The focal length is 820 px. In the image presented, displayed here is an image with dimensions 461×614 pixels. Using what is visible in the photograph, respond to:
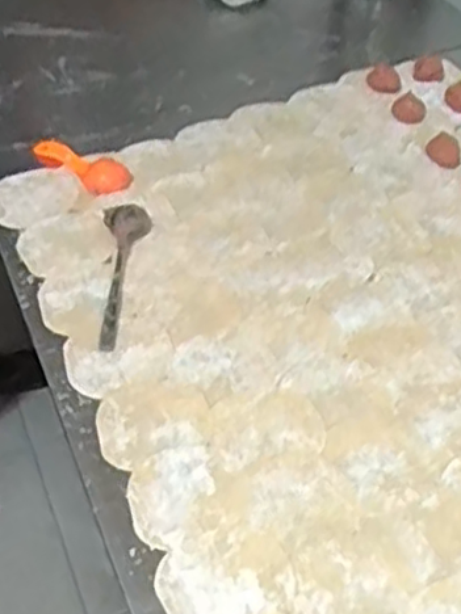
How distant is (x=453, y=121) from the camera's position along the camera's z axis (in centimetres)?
84.6

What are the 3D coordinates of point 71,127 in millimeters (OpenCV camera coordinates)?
(-162, -182, 871)

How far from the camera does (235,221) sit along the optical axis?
763mm

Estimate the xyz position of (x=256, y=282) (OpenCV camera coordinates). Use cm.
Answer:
(2.3, -2.0, 70.9)

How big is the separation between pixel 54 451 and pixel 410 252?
0.981 meters

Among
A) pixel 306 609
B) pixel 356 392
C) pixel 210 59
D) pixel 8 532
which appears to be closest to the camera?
pixel 306 609

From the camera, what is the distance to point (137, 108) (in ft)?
2.939

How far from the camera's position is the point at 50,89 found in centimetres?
91.5

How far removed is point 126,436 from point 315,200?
308 mm

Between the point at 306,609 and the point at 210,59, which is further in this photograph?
the point at 210,59

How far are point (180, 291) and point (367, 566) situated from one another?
28.9 cm

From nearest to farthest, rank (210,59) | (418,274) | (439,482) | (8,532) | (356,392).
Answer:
(439,482) → (356,392) → (418,274) → (210,59) → (8,532)

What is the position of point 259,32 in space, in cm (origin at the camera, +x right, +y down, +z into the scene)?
(3.5, -32.4, 101.1)

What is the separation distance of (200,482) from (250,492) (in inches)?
1.44

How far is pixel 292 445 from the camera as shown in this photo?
59.1 cm

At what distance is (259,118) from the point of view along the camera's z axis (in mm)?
861

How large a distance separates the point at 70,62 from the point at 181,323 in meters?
0.430

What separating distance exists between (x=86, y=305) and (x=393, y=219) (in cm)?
28.8

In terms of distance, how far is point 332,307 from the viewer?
687mm

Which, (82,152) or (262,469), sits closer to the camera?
(262,469)

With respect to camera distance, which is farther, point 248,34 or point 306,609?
point 248,34

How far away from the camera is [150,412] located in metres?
0.616

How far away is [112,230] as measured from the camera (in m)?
0.745
